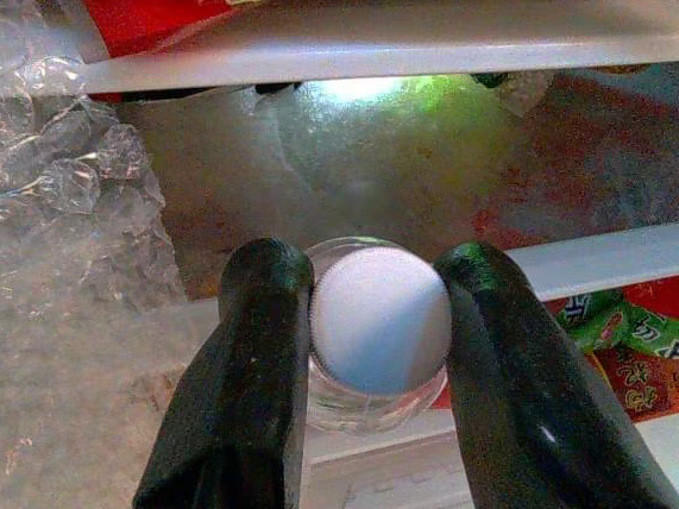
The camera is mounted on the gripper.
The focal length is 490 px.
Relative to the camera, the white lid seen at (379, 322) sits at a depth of 9 centimetres.
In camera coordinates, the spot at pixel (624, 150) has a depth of 42 centimetres.
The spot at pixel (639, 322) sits 44 centimetres from the camera.
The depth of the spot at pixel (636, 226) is 39 centimetres.
